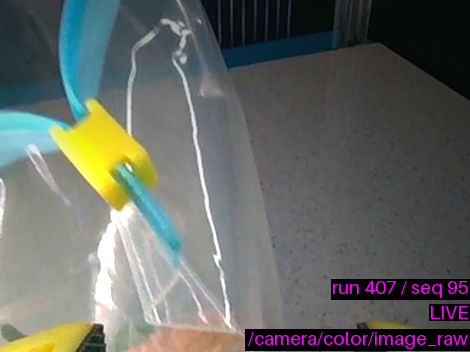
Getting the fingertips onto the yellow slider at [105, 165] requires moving 1.8 centimetres to the left, 3.4 centimetres up and 0.2 centimetres forward.
